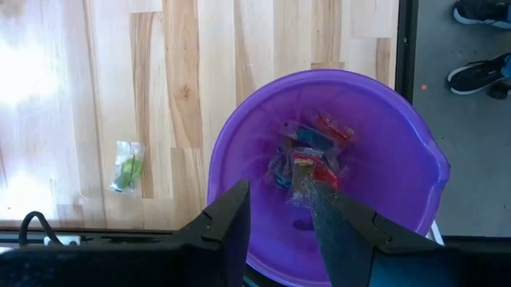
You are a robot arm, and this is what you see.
With the camera held level facing south, which way from centre lies the purple cup, west or east?
=> west
Which half of the frame is the worse place to drop a tool that must not touch the purple cup, left or right?
=> right
